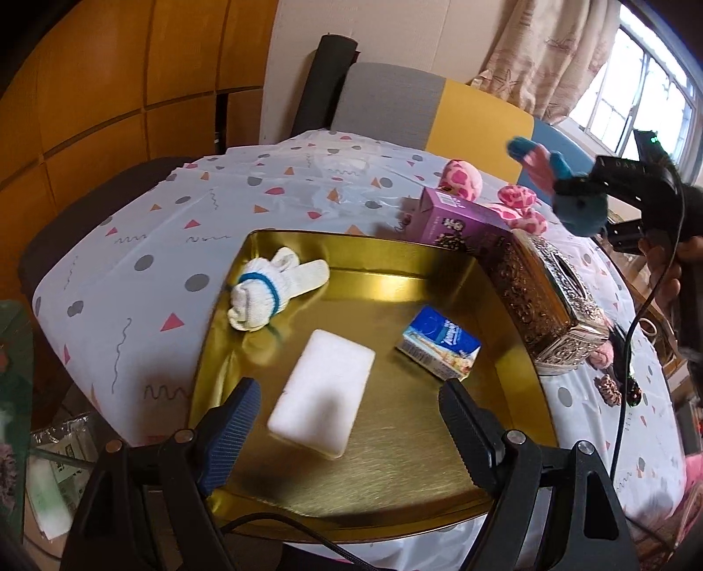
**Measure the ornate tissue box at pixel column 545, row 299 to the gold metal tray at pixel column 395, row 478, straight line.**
23.2 centimeters.

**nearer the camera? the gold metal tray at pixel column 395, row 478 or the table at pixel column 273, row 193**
The gold metal tray.

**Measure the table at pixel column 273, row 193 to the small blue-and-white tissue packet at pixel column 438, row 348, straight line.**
37.7 centimeters.

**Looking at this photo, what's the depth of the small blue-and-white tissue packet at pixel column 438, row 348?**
23.6 centimeters.

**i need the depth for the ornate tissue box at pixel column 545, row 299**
23.4 centimeters.

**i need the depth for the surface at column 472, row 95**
68.8 centimeters.

